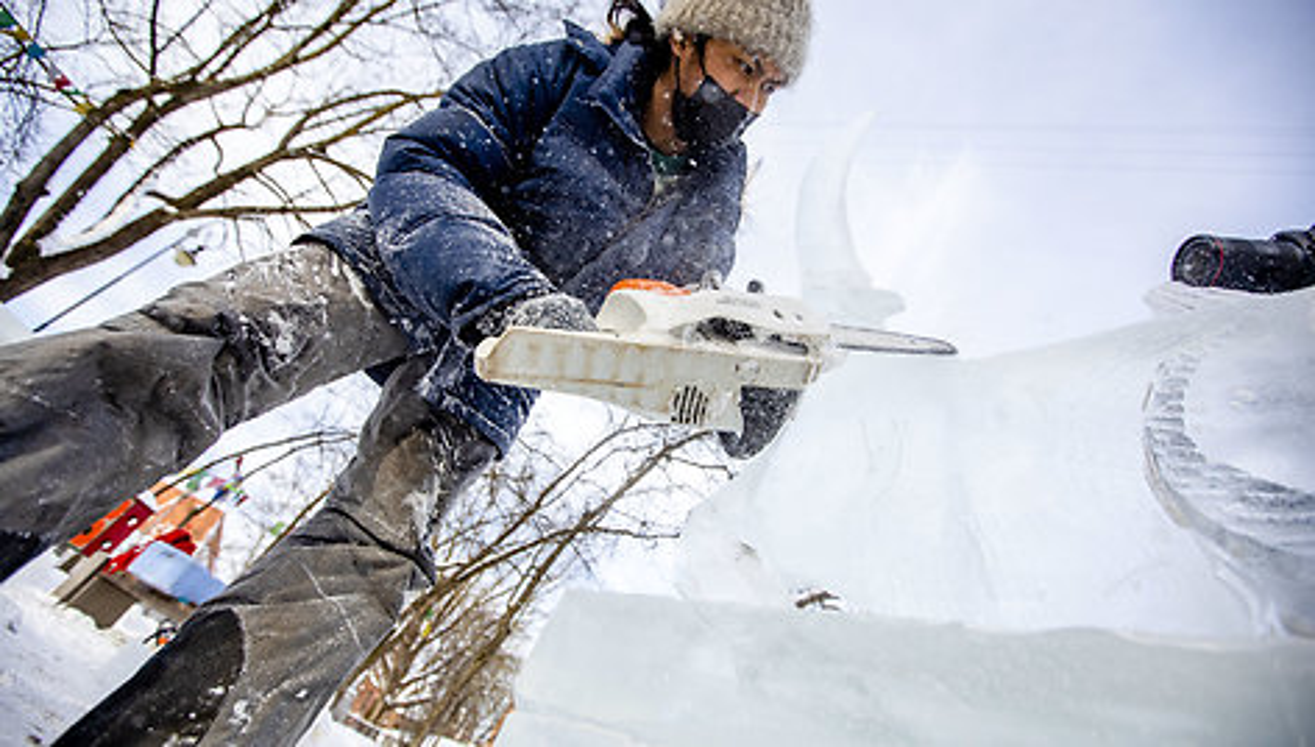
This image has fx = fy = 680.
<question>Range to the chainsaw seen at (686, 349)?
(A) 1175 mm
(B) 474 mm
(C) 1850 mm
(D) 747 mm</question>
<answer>D</answer>
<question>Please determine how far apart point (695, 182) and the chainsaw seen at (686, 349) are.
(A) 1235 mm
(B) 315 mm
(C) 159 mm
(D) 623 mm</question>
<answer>D</answer>
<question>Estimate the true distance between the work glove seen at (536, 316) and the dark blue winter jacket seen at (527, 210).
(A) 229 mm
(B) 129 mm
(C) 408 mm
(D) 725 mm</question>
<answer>C</answer>
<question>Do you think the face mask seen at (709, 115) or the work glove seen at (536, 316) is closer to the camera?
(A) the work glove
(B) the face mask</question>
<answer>A</answer>
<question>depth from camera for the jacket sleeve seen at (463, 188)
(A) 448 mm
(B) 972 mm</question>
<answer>B</answer>
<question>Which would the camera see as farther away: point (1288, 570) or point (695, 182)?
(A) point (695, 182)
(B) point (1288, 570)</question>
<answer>A</answer>
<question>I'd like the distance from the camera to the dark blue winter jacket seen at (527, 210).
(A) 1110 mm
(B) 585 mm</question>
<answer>A</answer>
